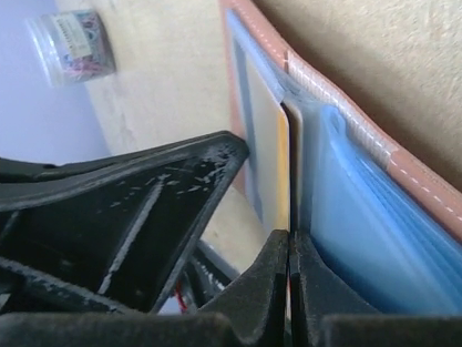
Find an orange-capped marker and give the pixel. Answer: I don't see the orange-capped marker anywhere in the frame.
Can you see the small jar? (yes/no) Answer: yes
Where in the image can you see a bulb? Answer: I can't tell, because I don't see any bulb.
